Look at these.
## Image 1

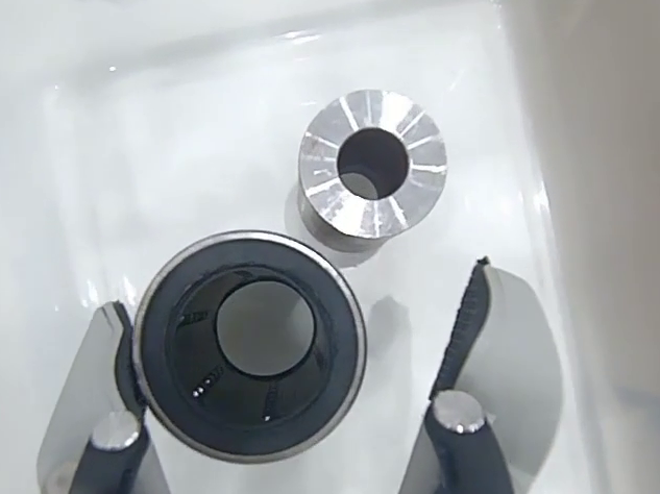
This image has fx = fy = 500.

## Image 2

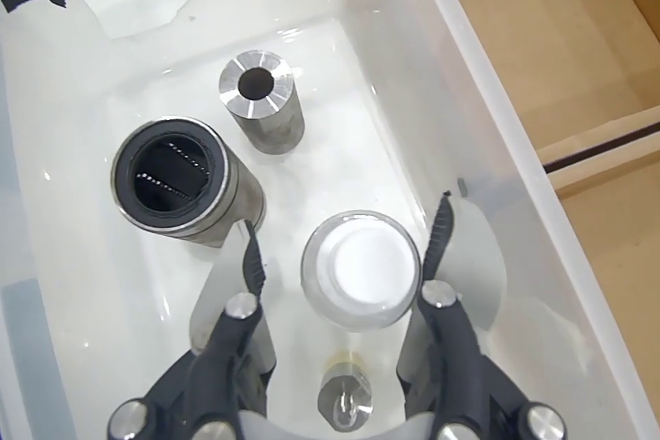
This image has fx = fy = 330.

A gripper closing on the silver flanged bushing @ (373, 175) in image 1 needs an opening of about 3.8 cm.
